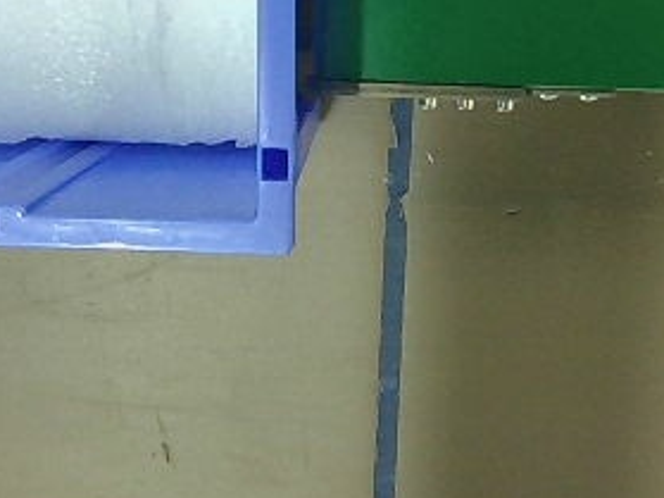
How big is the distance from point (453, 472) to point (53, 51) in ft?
0.857

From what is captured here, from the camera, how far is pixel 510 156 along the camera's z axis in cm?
48.3

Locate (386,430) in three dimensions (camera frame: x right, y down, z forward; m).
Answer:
(0.025, 0.084, 0.516)

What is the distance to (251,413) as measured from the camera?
518 mm

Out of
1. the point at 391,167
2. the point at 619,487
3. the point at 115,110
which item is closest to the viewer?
the point at 115,110

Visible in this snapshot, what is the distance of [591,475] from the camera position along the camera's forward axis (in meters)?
0.517

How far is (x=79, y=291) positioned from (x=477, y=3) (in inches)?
9.03

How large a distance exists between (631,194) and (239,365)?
0.634 ft

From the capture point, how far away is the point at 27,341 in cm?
51.4

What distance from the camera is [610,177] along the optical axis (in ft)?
1.586

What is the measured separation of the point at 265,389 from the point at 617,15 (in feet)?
0.768

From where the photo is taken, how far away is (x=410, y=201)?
49.0cm

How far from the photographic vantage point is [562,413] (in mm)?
511

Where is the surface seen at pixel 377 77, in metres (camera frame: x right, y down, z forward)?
(0.017, -0.063, 0.400)

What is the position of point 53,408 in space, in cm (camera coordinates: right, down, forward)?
(-13.0, 7.4, 52.1)

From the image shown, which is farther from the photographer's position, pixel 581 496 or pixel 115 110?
pixel 581 496

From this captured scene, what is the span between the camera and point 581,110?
0.477 metres

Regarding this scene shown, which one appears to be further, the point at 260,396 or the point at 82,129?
the point at 260,396

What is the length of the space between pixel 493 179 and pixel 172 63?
149mm

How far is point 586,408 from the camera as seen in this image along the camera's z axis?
0.510m

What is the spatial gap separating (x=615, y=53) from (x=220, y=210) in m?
0.153

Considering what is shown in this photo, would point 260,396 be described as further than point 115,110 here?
Yes

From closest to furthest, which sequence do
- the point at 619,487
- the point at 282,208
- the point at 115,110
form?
1. the point at 282,208
2. the point at 115,110
3. the point at 619,487
